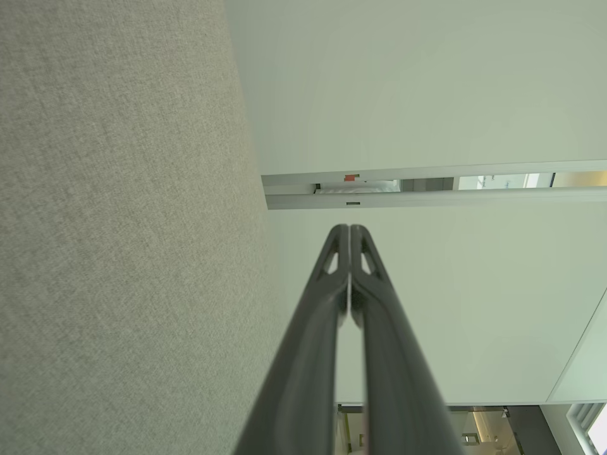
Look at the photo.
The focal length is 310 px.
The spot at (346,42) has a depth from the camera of 59.2 centimetres.
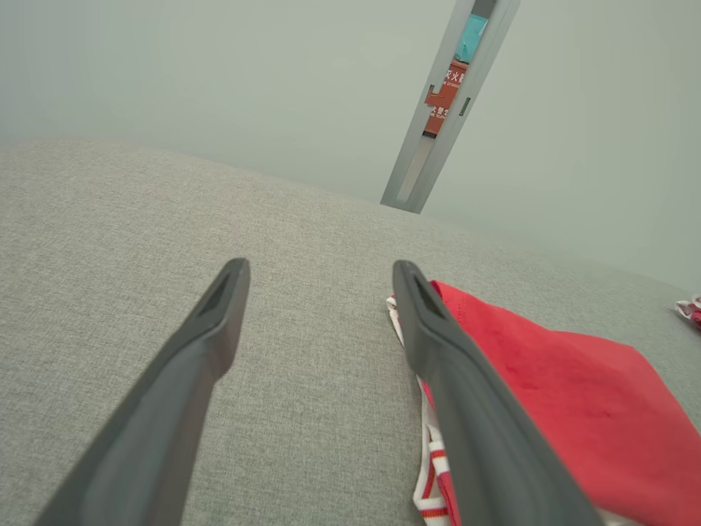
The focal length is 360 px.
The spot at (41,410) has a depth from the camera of 16.0 centimetres.
